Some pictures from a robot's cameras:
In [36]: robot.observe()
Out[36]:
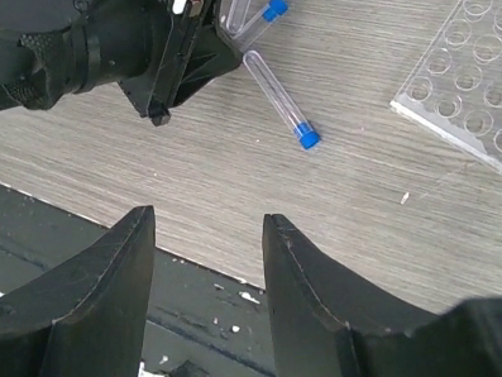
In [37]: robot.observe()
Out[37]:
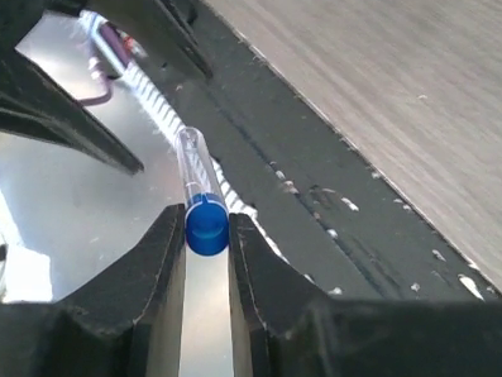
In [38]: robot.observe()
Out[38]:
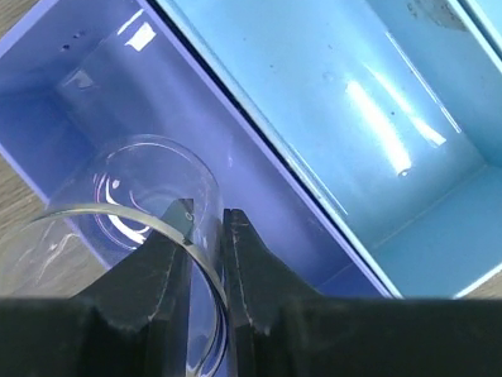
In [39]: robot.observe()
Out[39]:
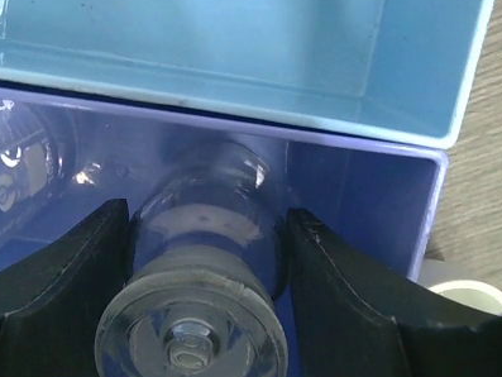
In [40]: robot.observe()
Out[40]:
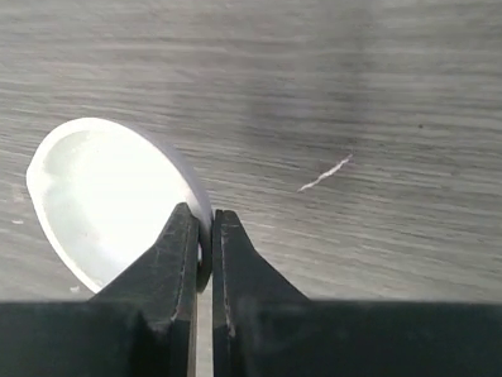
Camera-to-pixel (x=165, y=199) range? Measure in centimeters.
Somewhere near 15.0 cm.

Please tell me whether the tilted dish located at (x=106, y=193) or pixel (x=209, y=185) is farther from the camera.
I think pixel (x=209, y=185).

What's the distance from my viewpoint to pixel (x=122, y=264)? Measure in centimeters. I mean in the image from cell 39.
Roughly 13.6 cm from the viewpoint.

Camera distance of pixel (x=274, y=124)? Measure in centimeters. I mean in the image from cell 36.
Maybe 36.3 cm.

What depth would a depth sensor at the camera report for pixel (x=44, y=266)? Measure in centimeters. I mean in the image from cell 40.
It's 28.1 cm away.

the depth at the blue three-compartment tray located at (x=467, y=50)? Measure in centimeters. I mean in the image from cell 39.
10.3 cm from the camera.

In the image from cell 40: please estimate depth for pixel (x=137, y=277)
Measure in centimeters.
Close to 9.1 cm.

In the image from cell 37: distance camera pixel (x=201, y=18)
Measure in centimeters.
Looks like 45.3 cm.

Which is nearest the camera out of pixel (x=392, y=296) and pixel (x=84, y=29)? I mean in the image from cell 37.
Pixel (x=392, y=296).

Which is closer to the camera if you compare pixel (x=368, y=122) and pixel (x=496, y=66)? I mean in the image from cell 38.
It looks like pixel (x=496, y=66) is nearer.

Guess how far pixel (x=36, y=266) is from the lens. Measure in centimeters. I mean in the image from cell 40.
28.4 cm, roughly.

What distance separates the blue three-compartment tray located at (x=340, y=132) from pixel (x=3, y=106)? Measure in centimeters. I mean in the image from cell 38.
My estimate is 14.6 cm.

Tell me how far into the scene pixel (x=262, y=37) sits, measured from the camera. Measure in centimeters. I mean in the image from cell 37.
About 40.9 cm from the camera.

